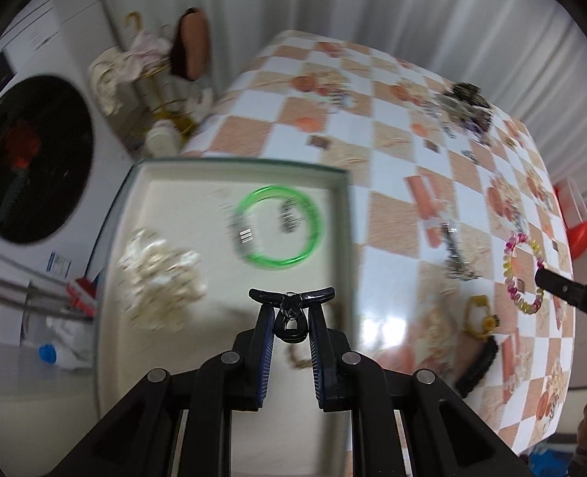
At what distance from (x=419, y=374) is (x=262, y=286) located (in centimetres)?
15.5

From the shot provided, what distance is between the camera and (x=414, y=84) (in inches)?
14.85

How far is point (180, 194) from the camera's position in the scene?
22.6cm

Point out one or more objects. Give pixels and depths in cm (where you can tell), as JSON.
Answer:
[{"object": "bracelet", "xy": [522, 273]}, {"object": "green bangle", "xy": [279, 226]}, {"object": "cream scrunchie", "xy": [160, 272], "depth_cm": 14.4}, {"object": "white tray", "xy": [242, 163], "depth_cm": 21.4}, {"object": "yellow hair tie", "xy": [481, 322]}, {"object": "small black hair clip", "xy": [316, 294], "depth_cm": 12.1}]

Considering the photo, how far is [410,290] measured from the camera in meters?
0.217

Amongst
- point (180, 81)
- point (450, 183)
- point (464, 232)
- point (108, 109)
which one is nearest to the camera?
point (464, 232)

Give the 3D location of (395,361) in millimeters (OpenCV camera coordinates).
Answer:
(95, 113, 189)

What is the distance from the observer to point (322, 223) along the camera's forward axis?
0.750 ft

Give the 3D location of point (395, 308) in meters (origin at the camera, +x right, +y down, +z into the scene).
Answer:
(0.097, 0.066, 0.209)

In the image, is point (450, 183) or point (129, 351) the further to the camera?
point (450, 183)

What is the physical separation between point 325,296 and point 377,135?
25.9cm

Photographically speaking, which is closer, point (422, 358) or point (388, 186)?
point (422, 358)

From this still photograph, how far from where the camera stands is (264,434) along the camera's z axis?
153mm

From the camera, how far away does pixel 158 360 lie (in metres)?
0.166

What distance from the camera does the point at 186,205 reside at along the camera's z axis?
0.222 metres

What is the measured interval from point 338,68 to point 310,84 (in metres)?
0.095

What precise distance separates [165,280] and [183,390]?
0.321 ft

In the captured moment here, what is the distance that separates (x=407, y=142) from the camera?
0.968 ft
